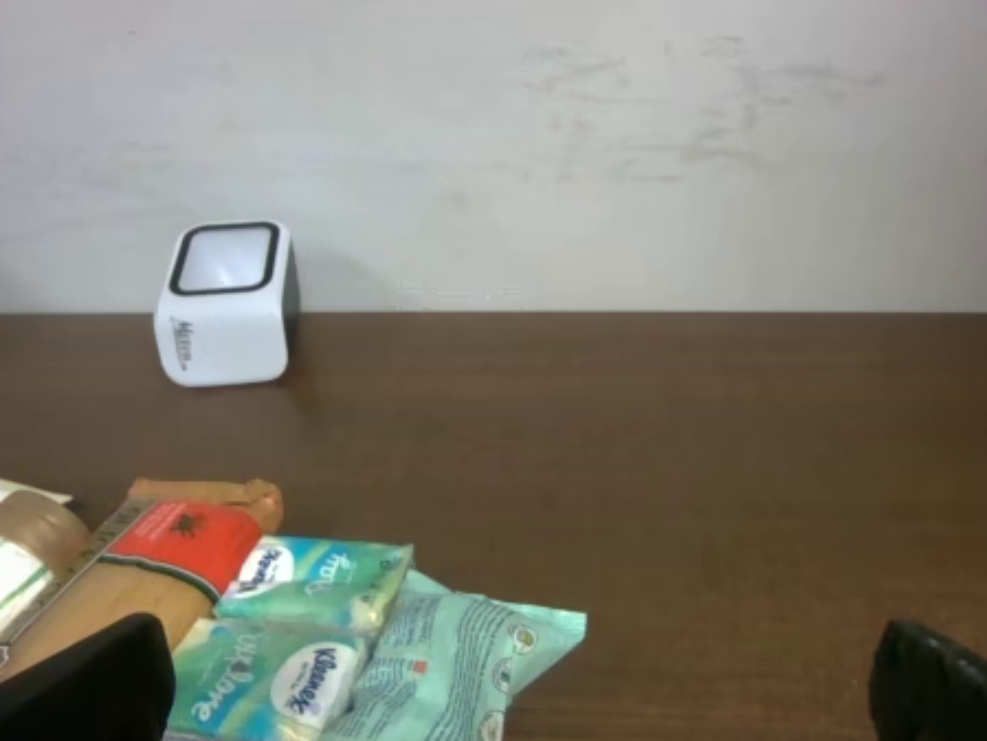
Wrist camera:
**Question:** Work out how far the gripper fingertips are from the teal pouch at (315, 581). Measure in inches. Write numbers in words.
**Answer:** nine inches

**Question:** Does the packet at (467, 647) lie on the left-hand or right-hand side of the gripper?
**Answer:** left

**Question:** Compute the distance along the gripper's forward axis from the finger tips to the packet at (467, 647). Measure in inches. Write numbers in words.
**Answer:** five inches

